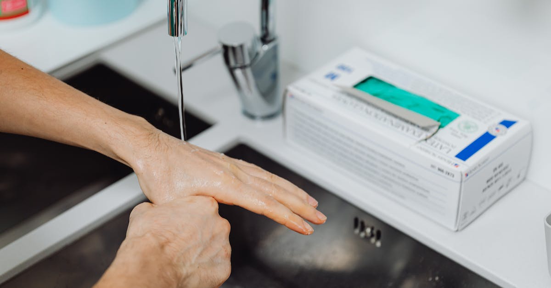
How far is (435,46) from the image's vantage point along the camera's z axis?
3.28 ft

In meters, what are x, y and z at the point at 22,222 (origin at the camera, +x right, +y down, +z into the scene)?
(-0.52, 0.16, 1.31)

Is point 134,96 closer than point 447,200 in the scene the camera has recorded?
No

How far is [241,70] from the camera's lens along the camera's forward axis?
1.05m

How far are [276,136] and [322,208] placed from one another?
154mm

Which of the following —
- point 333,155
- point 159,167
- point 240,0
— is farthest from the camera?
point 240,0

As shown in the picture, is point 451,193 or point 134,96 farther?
point 134,96

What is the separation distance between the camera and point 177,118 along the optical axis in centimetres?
125

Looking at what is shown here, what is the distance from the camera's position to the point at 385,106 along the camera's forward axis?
3.09 ft

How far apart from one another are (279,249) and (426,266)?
256 mm

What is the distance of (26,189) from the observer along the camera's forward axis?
130 centimetres

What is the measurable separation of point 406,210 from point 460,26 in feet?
0.93

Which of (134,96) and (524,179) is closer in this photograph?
(524,179)

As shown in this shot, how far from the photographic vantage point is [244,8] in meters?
1.26

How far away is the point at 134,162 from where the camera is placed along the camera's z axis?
2.79 feet

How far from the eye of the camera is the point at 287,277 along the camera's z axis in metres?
1.07

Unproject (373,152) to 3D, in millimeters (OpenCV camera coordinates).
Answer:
(143, 13, 935)

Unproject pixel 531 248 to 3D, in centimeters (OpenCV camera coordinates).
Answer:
(35, 14, 89)

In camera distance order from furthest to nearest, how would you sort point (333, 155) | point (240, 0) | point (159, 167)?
point (240, 0) > point (333, 155) > point (159, 167)

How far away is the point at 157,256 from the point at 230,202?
14 cm

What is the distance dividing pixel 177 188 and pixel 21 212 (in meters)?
0.62

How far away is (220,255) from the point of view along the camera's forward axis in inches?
31.4

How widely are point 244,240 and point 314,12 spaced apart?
1.38ft
